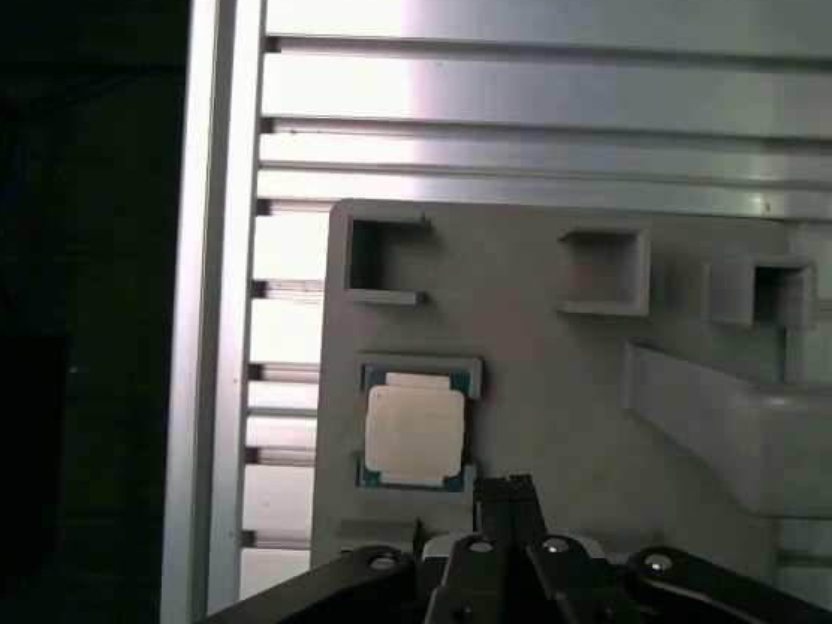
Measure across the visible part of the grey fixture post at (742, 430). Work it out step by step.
Actual size ≈ 2.7 cm
Endpoints: (729, 490), (753, 382)
Size in pixels = √((753 - 729)² + (490 - 382)²) = 111 px
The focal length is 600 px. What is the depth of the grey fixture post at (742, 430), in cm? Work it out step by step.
Depth = focal length × actual size / size in pixels = 600 × 2.7 / 111 = 14.6 cm
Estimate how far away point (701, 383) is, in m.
0.178
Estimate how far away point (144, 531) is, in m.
1.105
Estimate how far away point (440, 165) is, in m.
0.289
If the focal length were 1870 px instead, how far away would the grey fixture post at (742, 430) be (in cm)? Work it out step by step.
Depth = focal length × actual size / size in pixels = 1870 × 2.7 / 111 = 45.5 cm
